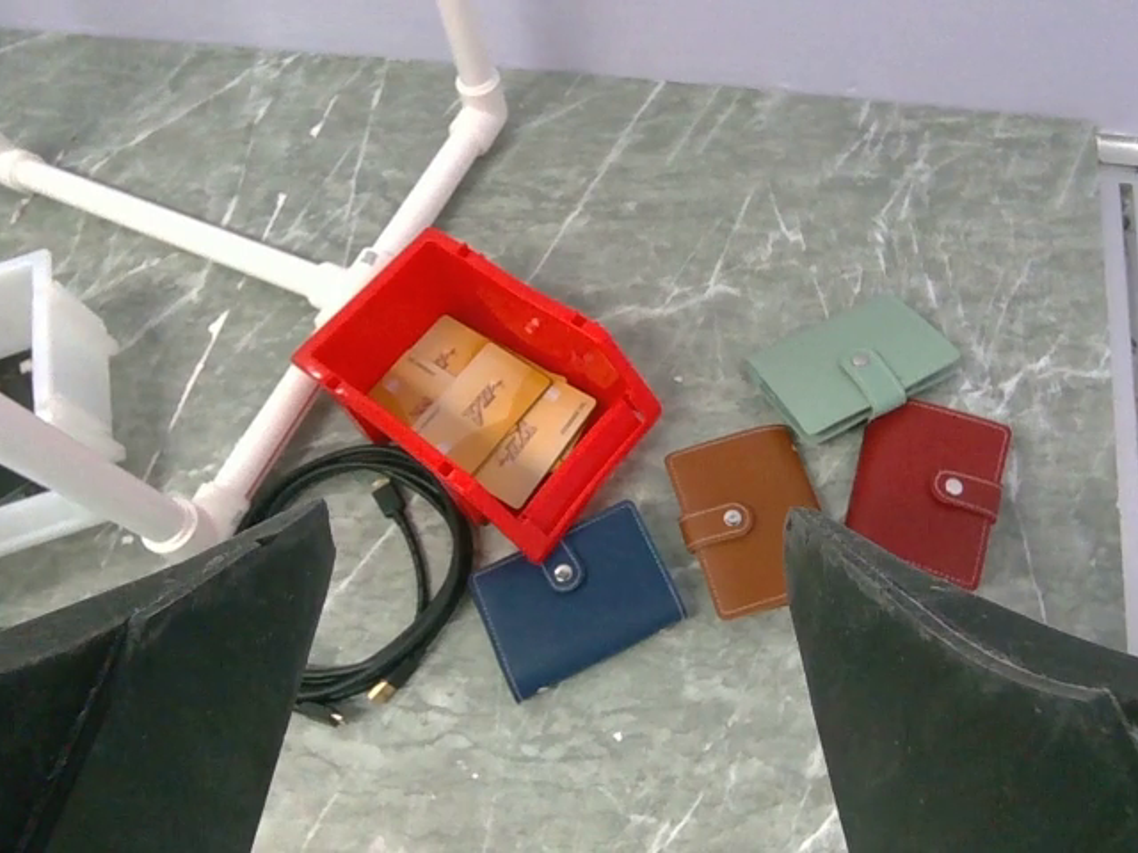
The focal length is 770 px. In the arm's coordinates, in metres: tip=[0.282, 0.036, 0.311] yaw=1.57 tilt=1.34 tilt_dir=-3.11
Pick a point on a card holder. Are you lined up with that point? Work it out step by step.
Card holder: pixel (571, 608)
Where the gripper would land if lowered straight down: (635, 710)
Offset right in the image ≈ -0.033 m
Offset up in the image ≈ 0.050 m
Image right, in the arm's axes = (cos(yaw), sin(yaw)) = (cos(1.57), sin(1.57)) = (0.001, 1.000)
Image up, in the arm's axes = (-sin(yaw), cos(yaw)) = (-1.000, 0.001)
Move = offset right × image right + offset up × image up = -0.033 × (0.001, 1.000) + 0.050 × (-1.000, 0.001) = (-0.050, -0.033) m
Goal = tip + move = (0.282, 0.036) + (-0.050, -0.033) = (0.232, 0.003) m
Distance to move = √((-0.050)² + (-0.033)²) = 0.060 m
Lined up (within 0.02 m)? 0.060 ≥ 0.02, so no
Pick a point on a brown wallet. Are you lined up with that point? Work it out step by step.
Brown wallet: pixel (738, 475)
Where the gripper would land if lowered straight down: (635, 710)
Offset right in the image ≈ 0.064 m
Offset up in the image ≈ 0.127 m
Image right, in the arm's axes = (cos(yaw), sin(yaw)) = (cos(1.57), sin(1.57)) = (0.001, 1.000)
Image up, in the arm's axes = (-sin(yaw), cos(yaw)) = (-1.000, 0.001)
Move = offset right × image right + offset up × image up = 0.064 × (0.001, 1.000) + 0.127 × (-1.000, 0.001) = (-0.127, 0.064) m
Goal = tip + move = (0.282, 0.036) + (-0.127, 0.064) = (0.155, 0.100) m
Distance to move = √((-0.127)² + 0.064²) = 0.142 m
Lined up (within 0.02 m)? 0.142 ≥ 0.02, so no
